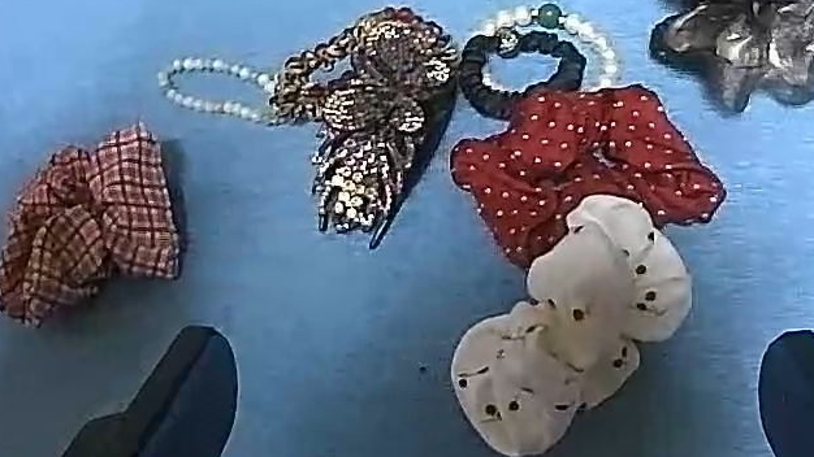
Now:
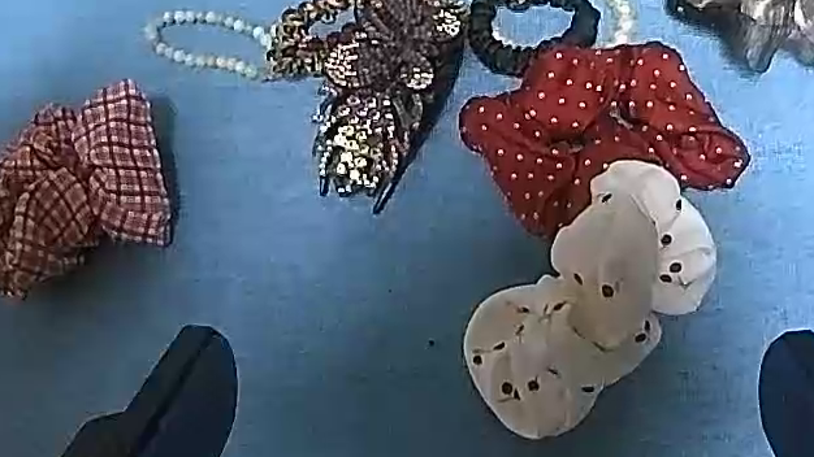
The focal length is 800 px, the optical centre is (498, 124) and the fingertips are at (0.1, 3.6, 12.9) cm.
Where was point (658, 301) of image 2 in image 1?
[634, 328]
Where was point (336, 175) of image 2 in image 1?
[334, 213]
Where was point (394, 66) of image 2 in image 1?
[387, 111]
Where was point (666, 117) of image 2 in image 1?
[644, 155]
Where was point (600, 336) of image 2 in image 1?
[573, 357]
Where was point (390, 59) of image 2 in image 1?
[384, 103]
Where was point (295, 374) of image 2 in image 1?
[293, 397]
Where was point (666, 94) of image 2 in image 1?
[645, 134]
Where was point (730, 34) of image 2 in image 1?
[709, 76]
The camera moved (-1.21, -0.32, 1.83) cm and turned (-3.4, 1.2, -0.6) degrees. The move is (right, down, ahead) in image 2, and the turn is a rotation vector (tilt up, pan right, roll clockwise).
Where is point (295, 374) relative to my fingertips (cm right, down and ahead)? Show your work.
Same point in image 1: (293, 397)
Lens distortion: too large to triangulate
Estimated depth ≈ 26.3 cm
Right of the camera ≈ -7.1 cm
Down from the camera ≈ 8.7 cm
From the fingertips = (right, down, depth) - fingertips = (-7.1, 8.7, 26.3) - (0.1, 3.6, 12.9) = (-7.2, 5.1, 13.4) cm
If I closed now, would that point be between the fingertips? no
